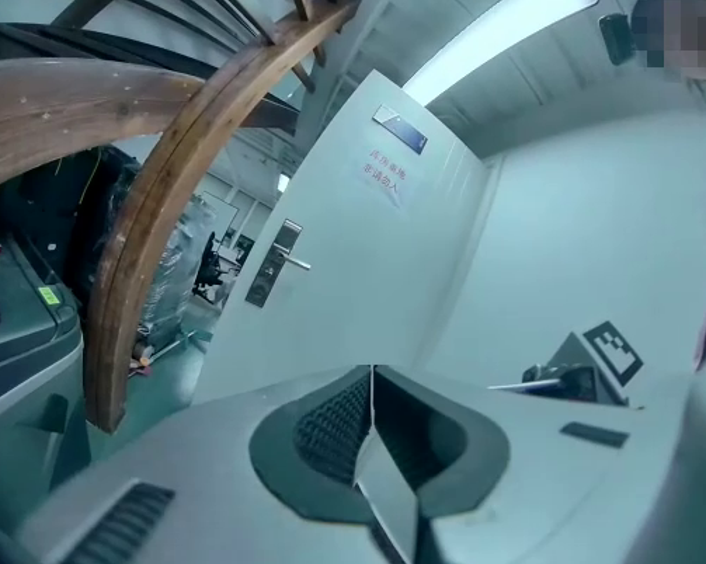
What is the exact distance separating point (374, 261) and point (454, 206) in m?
0.537

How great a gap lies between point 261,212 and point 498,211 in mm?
4548

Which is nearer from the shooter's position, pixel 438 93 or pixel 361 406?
pixel 361 406

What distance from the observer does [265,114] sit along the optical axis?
113.8 cm

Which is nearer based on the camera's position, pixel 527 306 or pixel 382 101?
pixel 527 306

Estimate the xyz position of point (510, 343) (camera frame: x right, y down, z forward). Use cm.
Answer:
(60.9, 25.5, 70.2)

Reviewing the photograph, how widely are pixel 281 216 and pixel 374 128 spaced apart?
1.856ft

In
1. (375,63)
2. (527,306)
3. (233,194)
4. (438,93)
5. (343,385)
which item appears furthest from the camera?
(233,194)

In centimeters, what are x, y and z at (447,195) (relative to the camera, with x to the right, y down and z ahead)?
(47.8, -43.7, 96.1)

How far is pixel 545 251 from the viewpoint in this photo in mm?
675

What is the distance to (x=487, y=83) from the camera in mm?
889

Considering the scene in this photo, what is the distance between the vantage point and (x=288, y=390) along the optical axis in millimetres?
80

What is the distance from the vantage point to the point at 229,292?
9.868 feet

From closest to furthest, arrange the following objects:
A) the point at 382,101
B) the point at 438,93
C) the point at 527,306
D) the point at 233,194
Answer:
the point at 527,306, the point at 382,101, the point at 438,93, the point at 233,194

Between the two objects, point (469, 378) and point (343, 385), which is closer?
point (343, 385)

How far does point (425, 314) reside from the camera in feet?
3.338

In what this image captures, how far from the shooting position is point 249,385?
31.51 inches

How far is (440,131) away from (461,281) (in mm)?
808

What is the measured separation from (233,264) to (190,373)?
338.2 centimetres

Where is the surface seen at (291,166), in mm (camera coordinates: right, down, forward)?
(-1200, -2161, 3596)

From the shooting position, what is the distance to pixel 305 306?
828 millimetres

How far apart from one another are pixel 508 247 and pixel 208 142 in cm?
127.9

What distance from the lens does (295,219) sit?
763 mm
